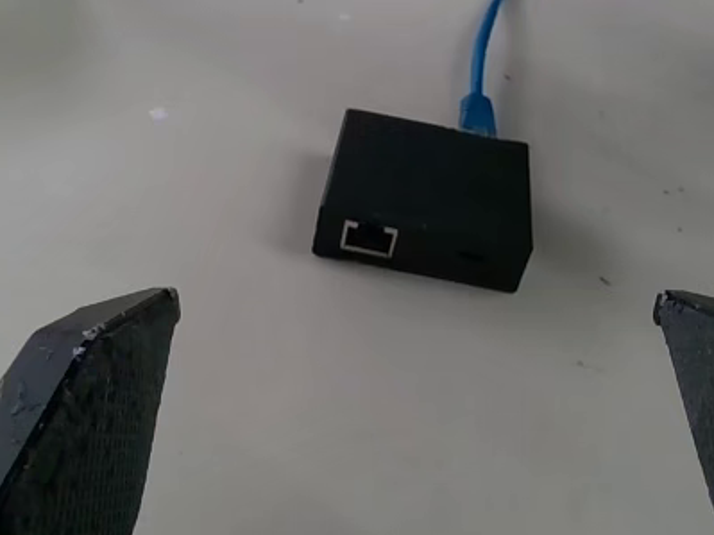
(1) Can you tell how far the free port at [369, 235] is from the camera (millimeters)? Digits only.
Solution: 179
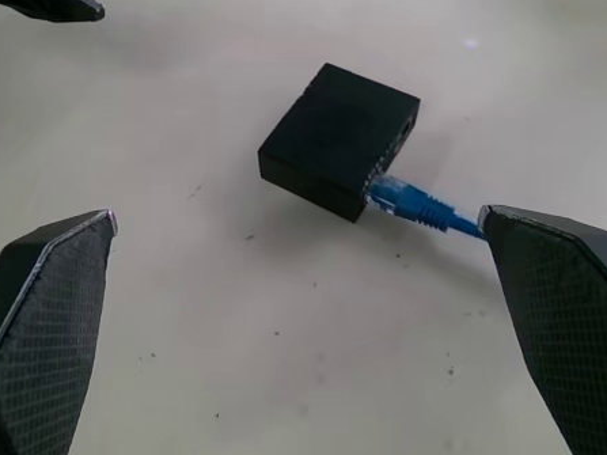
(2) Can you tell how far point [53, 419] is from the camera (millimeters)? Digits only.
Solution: 69
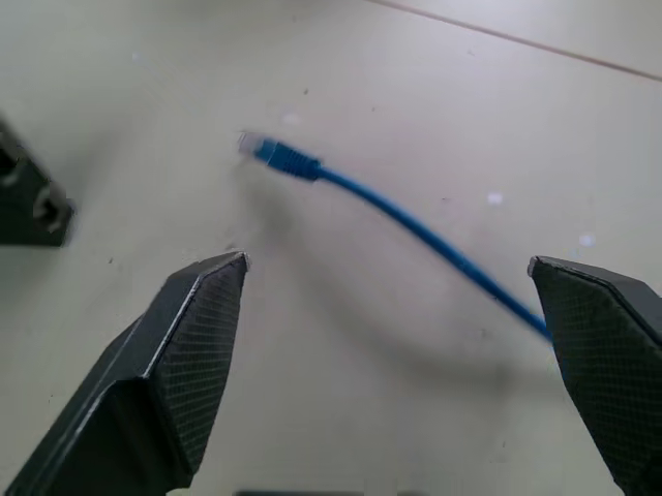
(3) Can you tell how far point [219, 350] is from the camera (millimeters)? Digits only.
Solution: 81
